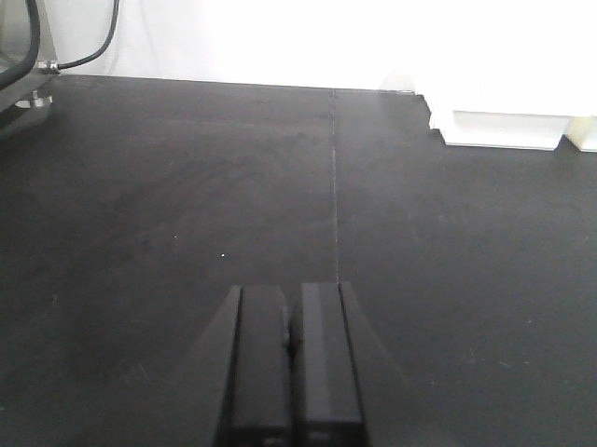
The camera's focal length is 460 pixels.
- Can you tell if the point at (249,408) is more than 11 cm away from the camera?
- no
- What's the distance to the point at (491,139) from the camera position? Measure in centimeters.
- Its depth is about 54.4 cm.
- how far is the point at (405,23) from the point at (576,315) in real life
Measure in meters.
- It's about 0.498 m.
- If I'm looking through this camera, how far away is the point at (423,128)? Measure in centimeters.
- It's roughly 59.9 cm from the lens.
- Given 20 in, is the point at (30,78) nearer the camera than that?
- no
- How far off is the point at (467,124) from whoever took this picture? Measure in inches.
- The point at (467,124) sits about 20.9 in away.
